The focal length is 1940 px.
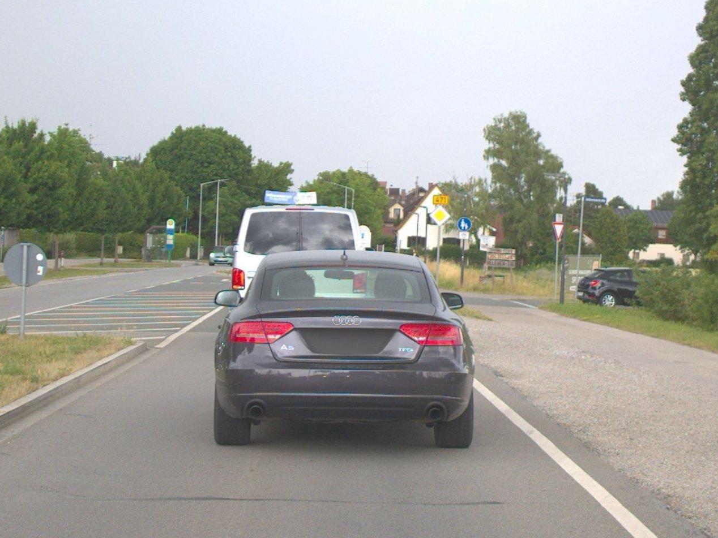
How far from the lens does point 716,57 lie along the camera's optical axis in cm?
7041

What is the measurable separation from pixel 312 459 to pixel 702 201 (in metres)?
60.0

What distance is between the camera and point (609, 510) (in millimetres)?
10972

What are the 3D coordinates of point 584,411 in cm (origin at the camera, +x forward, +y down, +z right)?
(1850, 134, 214)

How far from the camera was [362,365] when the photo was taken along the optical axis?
12752 mm

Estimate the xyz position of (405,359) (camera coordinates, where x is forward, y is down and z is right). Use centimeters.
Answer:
(1263, 59, 30)

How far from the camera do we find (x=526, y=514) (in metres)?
10.6

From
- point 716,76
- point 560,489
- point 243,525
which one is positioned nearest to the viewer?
point 243,525

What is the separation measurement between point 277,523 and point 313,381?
2.41 m

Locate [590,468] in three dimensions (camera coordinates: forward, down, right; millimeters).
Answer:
(12941, 1310, 1532)

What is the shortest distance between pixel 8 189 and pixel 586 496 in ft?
212

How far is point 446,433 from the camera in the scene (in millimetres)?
13410

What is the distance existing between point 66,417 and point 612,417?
16.7 ft

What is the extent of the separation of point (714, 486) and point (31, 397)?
20.4 ft

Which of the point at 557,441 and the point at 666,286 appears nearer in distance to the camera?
the point at 557,441

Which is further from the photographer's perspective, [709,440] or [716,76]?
[716,76]

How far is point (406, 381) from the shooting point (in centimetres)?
1256

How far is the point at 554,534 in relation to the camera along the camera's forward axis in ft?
32.9

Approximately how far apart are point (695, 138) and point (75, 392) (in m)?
56.2

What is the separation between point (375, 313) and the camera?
497 inches

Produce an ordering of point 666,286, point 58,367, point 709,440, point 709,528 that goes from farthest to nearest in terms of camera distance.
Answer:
point 666,286 > point 58,367 > point 709,440 > point 709,528

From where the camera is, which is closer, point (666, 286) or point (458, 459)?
point (458, 459)

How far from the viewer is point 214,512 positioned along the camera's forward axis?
34.6ft
